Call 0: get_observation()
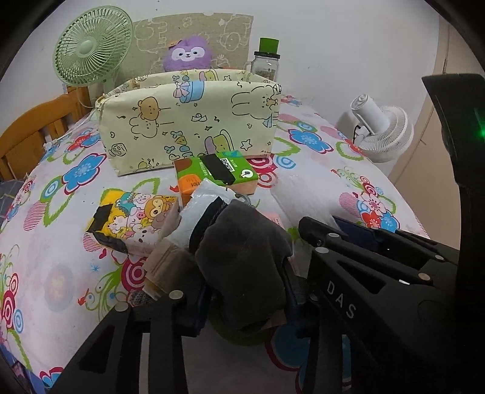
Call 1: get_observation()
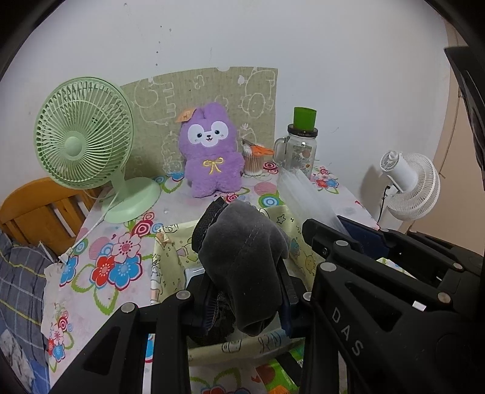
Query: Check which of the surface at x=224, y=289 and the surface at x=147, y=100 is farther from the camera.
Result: the surface at x=147, y=100
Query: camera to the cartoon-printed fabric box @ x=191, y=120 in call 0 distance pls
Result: 16.2 centimetres
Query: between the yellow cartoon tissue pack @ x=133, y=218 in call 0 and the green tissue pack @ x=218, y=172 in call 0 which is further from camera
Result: the green tissue pack
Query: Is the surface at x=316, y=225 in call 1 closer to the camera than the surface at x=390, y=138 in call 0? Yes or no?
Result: yes
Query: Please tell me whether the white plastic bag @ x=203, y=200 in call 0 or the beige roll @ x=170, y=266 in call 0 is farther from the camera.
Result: the white plastic bag
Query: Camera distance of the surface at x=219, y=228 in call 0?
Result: 8.9 centimetres
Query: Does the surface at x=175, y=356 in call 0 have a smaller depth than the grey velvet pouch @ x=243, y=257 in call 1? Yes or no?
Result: yes
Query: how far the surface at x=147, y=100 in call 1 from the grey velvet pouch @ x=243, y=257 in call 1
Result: 47.6 centimetres
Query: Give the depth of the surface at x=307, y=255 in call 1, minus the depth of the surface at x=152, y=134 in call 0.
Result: 7.0 centimetres
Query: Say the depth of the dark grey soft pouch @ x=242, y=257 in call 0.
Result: 8.5 centimetres
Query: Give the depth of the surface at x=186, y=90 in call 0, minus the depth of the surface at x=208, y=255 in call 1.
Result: 5.1 centimetres
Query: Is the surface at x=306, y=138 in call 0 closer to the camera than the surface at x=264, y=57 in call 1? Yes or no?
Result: yes
